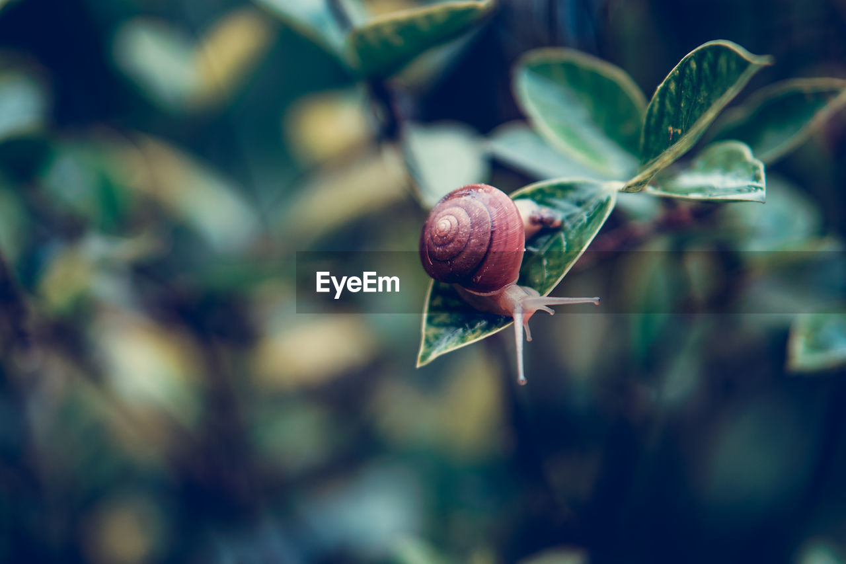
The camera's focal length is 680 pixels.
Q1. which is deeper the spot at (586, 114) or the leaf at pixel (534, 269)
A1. spot at (586, 114)

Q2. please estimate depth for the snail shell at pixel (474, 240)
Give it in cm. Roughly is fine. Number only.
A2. 11

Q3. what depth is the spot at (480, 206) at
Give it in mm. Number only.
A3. 107

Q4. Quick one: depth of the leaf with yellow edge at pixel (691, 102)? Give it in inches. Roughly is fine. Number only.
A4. 4

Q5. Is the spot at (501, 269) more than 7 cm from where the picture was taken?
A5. yes

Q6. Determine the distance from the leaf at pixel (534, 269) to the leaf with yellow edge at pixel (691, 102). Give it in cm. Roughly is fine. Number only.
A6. 3

